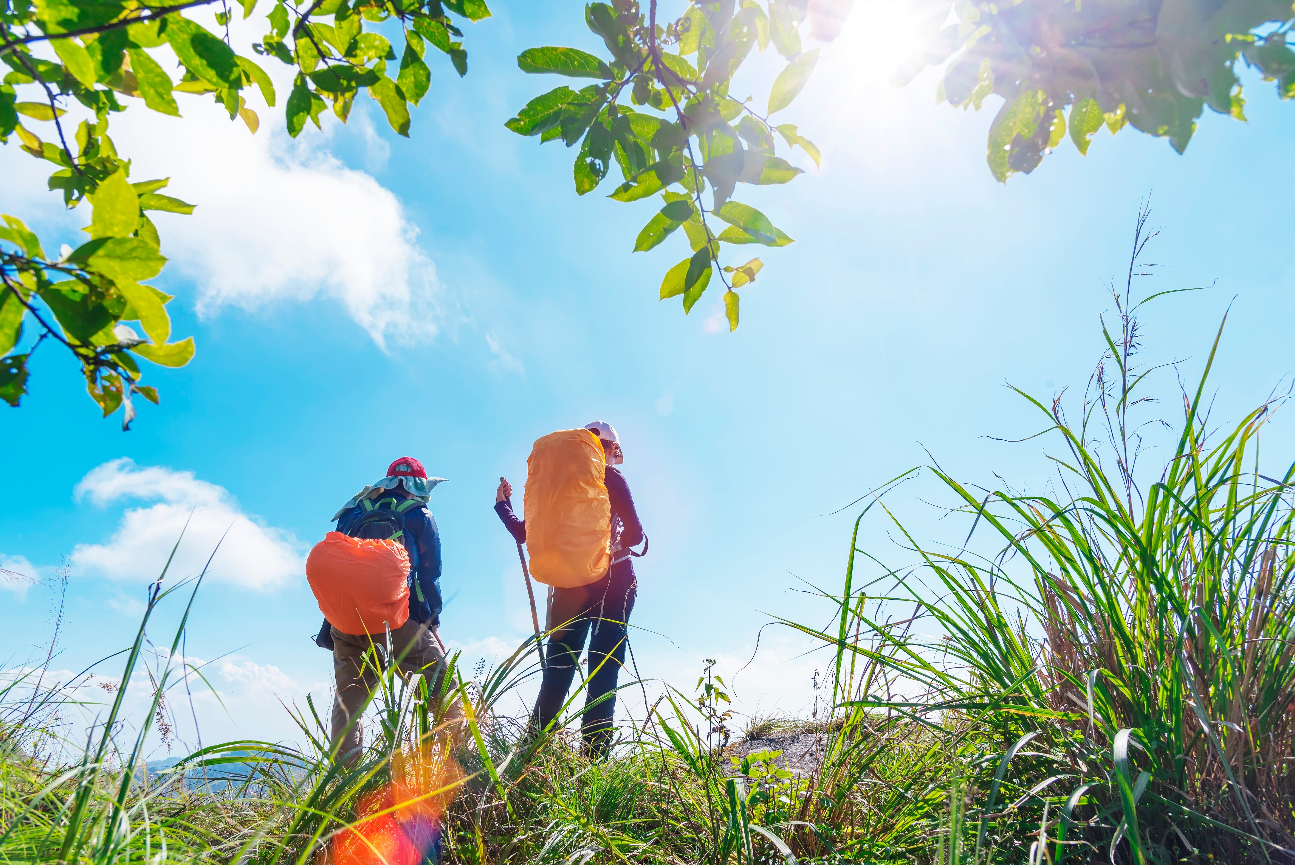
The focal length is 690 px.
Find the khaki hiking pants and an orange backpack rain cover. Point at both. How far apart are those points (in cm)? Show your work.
Khaki hiking pants: pixel (367, 676), depth ≈ 321.2 cm
Orange backpack rain cover: pixel (567, 509), depth ≈ 315.8 cm
Gap across the image ≈ 122.9 cm
Depth gap = 321.2 - 315.8 = 5.4 cm
Straight-line distance = √(gap across the image² + depth gap²) = √(122.9² + 5.4²) = 123.0 cm
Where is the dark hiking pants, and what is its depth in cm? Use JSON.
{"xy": [604, 652], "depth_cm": 315.8}
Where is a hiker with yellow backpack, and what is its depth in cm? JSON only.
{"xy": [580, 566], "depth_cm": 312.2}
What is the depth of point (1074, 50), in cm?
117.7
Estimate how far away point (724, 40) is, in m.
1.508
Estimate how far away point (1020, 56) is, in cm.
121.6
